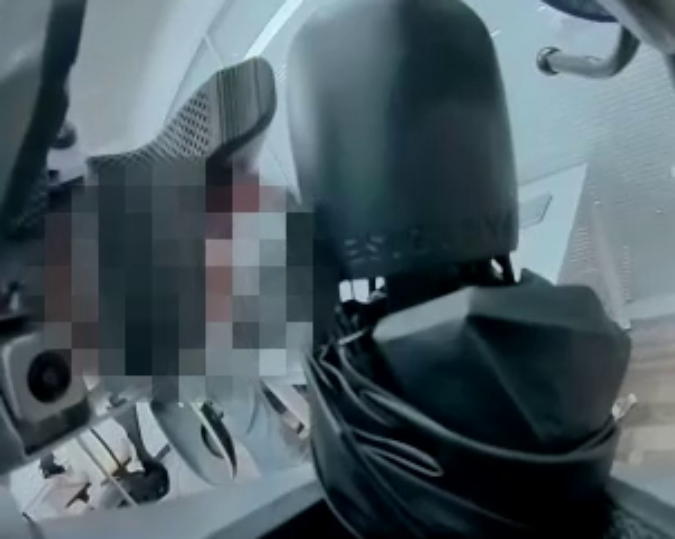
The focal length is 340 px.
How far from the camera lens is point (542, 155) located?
109.2 centimetres

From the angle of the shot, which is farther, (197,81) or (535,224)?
(197,81)

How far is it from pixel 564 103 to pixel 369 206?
4.257 ft

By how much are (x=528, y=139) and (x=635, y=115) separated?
41.1 centimetres

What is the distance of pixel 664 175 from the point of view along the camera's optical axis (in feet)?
2.598

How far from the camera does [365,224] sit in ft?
0.269

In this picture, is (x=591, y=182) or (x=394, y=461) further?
(x=591, y=182)

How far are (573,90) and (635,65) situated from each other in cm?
23.6

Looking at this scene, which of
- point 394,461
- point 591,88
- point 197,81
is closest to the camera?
point 394,461

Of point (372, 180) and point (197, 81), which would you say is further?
point (197, 81)

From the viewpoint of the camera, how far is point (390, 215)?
8.0 centimetres

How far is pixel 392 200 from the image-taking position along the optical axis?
0.080 meters

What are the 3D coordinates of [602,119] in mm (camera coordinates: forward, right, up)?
(880, 871, 564)

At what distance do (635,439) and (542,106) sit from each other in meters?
1.248

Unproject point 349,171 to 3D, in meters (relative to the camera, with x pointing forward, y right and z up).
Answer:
(0.083, 0.002, 0.024)

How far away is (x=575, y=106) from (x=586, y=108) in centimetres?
4.2

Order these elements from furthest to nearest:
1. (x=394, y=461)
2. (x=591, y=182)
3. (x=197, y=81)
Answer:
(x=197, y=81), (x=591, y=182), (x=394, y=461)

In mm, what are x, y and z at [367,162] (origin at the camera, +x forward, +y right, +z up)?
(81, 6, 26)

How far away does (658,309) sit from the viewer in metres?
0.982

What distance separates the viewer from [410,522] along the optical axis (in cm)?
6.4

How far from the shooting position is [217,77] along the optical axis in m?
0.105

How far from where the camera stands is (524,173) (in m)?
1.176

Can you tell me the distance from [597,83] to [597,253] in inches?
26.87
